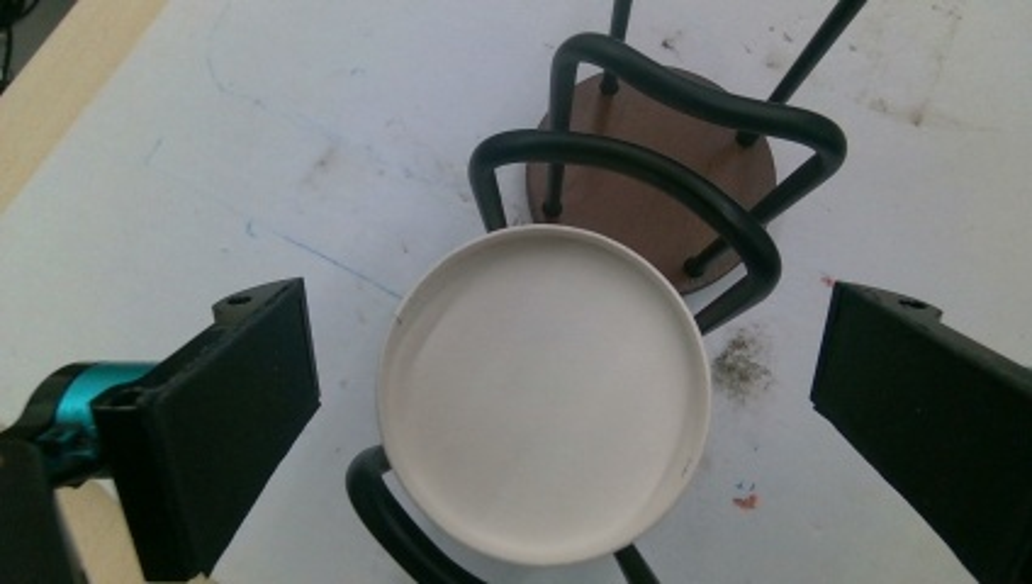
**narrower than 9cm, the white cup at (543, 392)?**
Yes

